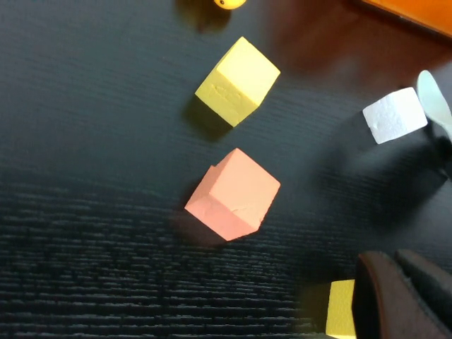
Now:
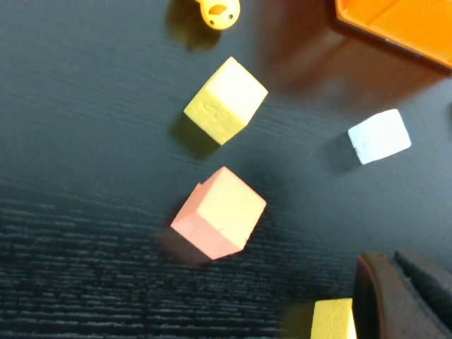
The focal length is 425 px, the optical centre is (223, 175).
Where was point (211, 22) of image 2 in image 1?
[221, 2]
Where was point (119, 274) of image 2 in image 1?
[135, 256]
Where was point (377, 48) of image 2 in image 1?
[391, 25]
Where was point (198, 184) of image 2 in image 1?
[211, 167]
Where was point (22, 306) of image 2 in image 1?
[40, 288]
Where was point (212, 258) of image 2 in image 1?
[227, 239]
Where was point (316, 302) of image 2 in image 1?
[332, 282]
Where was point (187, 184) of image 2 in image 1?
[200, 167]
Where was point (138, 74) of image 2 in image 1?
[149, 57]
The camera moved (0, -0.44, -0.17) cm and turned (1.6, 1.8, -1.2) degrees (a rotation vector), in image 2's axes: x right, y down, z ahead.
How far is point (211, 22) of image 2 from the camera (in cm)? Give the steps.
Match in image 1: (221, 2)
Lens distortion: small
Corrected for the turn = (221, 2) rotated by (-1.6, -1.8, 1.2) degrees = (211, 15)
Disparity in y = 15 - 22 = -7 px, too small to triangulate
Estimated depth: about 33.5 cm
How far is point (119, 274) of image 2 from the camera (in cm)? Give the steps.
Match in image 1: (135, 256)
Lens distortion: small
Corrected for the turn = (135, 256) rotated by (-1.6, -1.8, 1.2) degrees = (119, 267)
Disparity in y = 267 - 274 = -7 px, too small to triangulate
Estimated depth: about 24.9 cm
